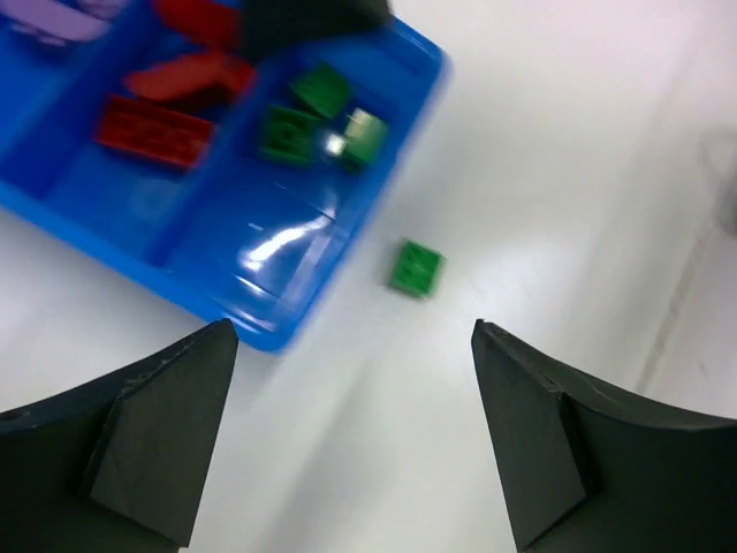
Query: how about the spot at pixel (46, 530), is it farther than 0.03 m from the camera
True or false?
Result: True.
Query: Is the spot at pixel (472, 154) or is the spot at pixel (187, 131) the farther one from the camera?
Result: The spot at pixel (472, 154).
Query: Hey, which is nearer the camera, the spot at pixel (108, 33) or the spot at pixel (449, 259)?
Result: The spot at pixel (108, 33).
